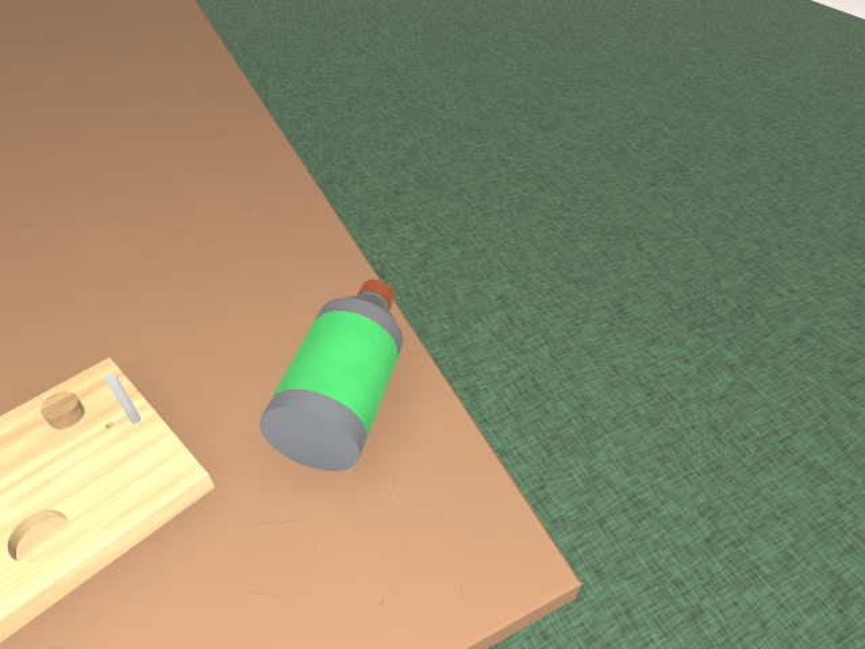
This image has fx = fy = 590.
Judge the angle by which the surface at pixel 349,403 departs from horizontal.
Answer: Approximately 43 degrees
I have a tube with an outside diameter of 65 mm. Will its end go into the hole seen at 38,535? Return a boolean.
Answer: False
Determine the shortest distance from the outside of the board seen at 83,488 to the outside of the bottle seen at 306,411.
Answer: Approximately 42 mm
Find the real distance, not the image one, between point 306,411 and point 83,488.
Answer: Approximately 156 mm
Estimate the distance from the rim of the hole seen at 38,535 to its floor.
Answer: Approximately 10 mm
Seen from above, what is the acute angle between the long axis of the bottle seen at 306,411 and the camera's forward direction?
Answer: Approximately 13 degrees
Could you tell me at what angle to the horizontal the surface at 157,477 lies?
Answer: Approximately 0 degrees
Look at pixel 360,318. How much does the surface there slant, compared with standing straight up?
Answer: Approximately 76 degrees
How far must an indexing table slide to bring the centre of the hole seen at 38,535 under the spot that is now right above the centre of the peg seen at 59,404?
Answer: Approximately 90 mm
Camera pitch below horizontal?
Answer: Approximately 46 degrees
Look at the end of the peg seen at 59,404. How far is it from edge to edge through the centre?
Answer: Approximately 24 mm
